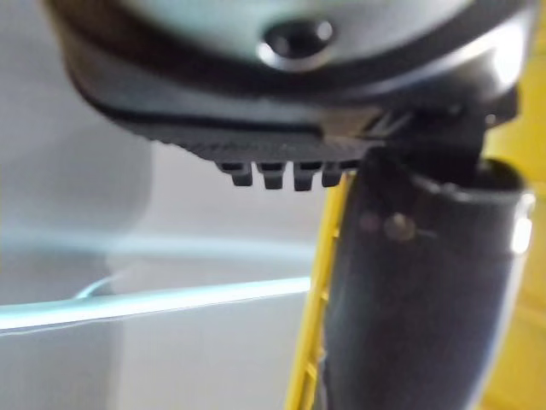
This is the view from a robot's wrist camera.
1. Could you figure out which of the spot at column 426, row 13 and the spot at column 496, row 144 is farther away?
The spot at column 496, row 144
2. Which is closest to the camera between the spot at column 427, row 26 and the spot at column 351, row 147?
The spot at column 427, row 26
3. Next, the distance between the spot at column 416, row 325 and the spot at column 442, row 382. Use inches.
Approx. 0.6 in
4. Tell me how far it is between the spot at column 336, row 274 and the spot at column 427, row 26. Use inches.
Approx. 2.0 in
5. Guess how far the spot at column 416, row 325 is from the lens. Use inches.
Approx. 2.0 in
